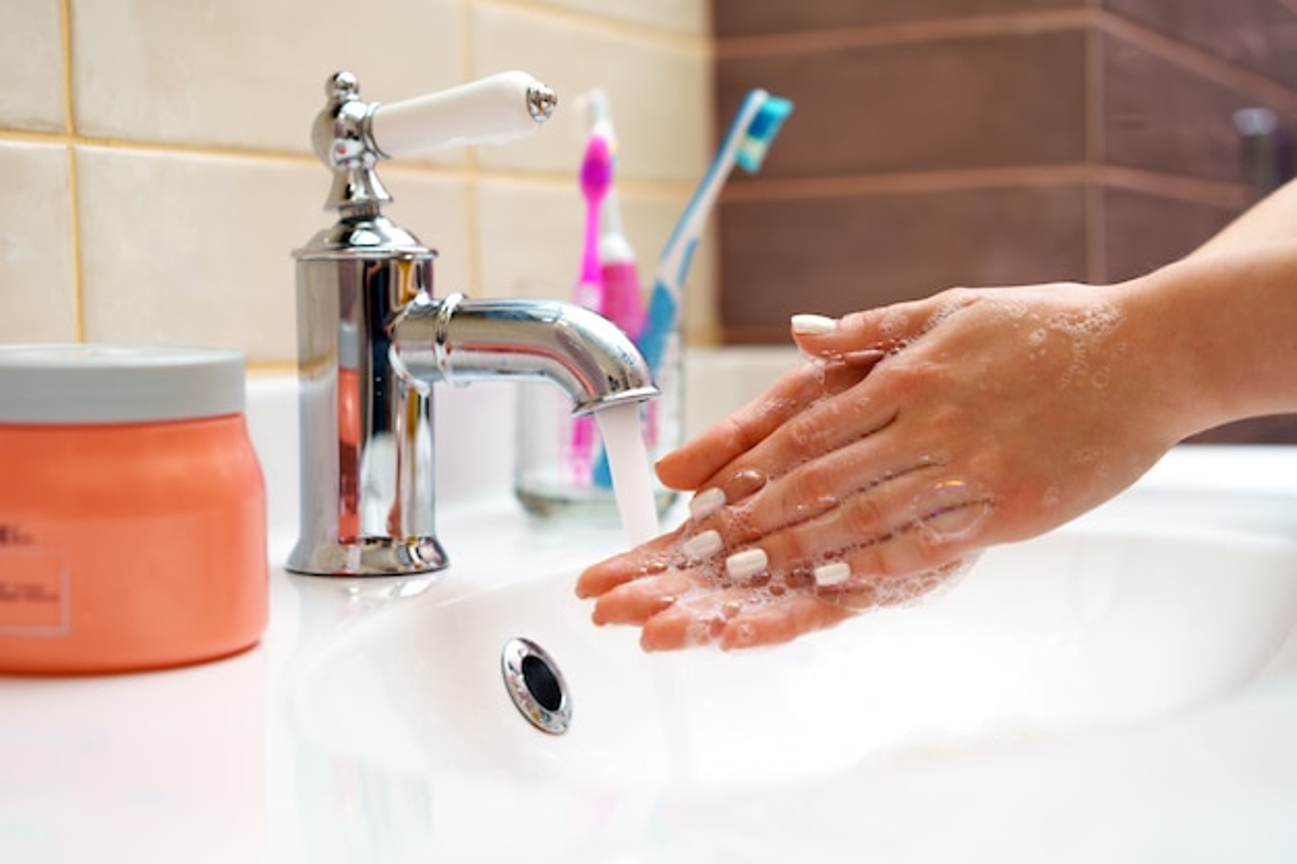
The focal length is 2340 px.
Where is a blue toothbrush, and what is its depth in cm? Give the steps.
Position in the image: (695, 218)
Edge pixels: (595, 479), (765, 94)
Apparent size = sqrt((765 - 595)^2 + (479 - 94)^2) = 421 px
Physical size ≈ 16.6 cm
Depth = focal length * physical size / apparent size = 2340 * 16.6 / 421 = 92.3 cm
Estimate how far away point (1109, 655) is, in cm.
83.3
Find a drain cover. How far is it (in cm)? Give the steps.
Position in the image: (535, 686)
Edge pixels: (510, 639), (562, 732)
Apparent size = sqrt((562 - 510)^2 + (732 - 639)^2) = 107 px
Physical size ≈ 3.5 cm
Depth = focal length * physical size / apparent size = 2340 * 3.5 / 107 = 76.5 cm
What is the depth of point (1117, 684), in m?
0.816
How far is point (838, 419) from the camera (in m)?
0.753
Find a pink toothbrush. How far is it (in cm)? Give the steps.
Position in the image: (589, 289)
Edge pixels: (581, 483), (597, 135)
Apparent size = sqrt((597 - 581)^2 + (483 - 135)^2) = 348 px
Physical size ≈ 13.6 cm
Depth = focal length * physical size / apparent size = 2340 * 13.6 / 348 = 91.4 cm
